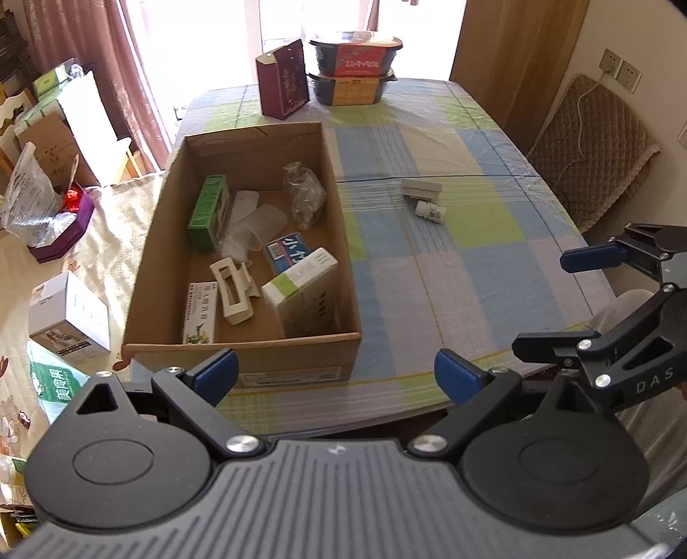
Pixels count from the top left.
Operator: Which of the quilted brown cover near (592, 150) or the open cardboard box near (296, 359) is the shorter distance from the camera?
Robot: It looks like the open cardboard box is nearer.
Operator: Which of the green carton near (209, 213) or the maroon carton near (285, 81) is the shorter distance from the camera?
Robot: It looks like the green carton is nearer.
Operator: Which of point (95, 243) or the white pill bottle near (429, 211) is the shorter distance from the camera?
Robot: It looks like the white pill bottle near (429, 211) is nearer.
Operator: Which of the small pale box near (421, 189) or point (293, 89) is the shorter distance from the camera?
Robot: It looks like the small pale box near (421, 189) is nearer.
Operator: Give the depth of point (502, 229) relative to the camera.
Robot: Roughly 50.3 centimeters from the viewpoint.
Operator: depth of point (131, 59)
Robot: 107.2 centimeters.
